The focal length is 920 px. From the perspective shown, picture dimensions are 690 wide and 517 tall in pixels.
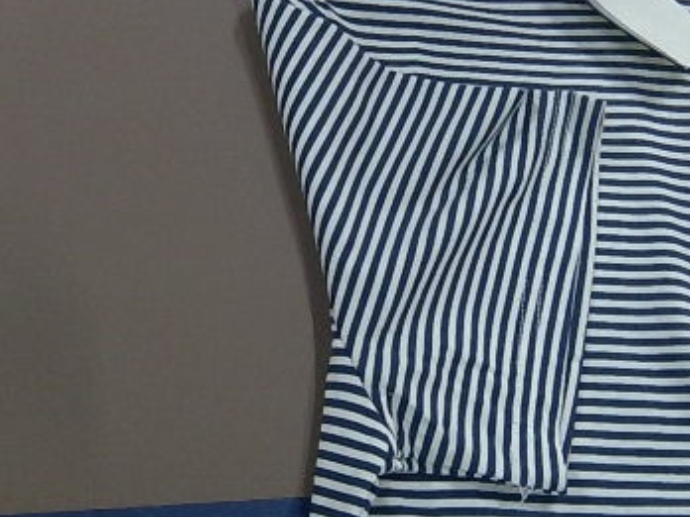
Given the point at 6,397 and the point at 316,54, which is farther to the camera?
the point at 316,54

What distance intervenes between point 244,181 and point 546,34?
154mm

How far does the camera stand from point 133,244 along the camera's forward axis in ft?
1.157

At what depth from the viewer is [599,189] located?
39.2 centimetres

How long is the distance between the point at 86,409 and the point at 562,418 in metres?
0.177

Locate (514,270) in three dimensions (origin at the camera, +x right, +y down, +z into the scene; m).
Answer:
(0.068, 0.005, 0.373)

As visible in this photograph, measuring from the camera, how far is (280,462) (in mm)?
336

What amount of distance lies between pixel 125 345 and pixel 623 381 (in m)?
0.191

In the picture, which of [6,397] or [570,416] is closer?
[6,397]

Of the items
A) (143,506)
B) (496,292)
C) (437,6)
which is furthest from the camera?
(437,6)

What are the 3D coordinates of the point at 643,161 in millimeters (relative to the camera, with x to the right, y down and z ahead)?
(128, -42, 400)

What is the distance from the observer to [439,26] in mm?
406

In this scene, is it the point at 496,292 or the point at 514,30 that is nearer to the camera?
the point at 496,292

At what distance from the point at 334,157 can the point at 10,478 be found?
172mm

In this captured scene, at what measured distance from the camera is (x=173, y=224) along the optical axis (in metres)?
0.358

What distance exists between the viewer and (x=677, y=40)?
41.5cm

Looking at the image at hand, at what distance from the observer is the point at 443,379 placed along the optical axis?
1.152ft

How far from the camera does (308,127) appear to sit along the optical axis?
377 millimetres

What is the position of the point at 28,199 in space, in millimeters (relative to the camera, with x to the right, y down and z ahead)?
(-121, -23, 351)

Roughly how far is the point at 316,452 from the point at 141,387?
68mm

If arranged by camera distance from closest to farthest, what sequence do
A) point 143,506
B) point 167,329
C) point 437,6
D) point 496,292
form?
point 143,506 → point 167,329 → point 496,292 → point 437,6

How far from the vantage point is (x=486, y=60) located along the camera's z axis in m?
0.406
